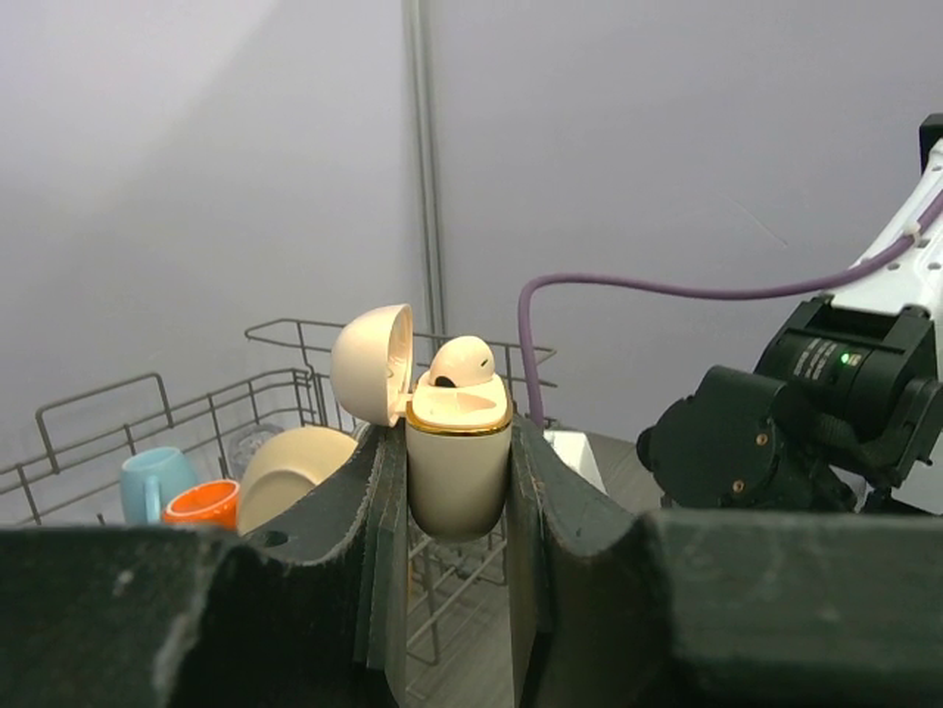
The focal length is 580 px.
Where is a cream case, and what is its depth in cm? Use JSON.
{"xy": [460, 412], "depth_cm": 12.0}
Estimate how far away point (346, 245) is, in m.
0.928
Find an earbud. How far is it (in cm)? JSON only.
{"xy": [463, 362], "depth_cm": 13.5}
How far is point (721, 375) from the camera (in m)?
0.259
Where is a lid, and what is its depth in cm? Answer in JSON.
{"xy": [372, 354], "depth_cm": 12.4}
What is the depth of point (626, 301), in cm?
88.6
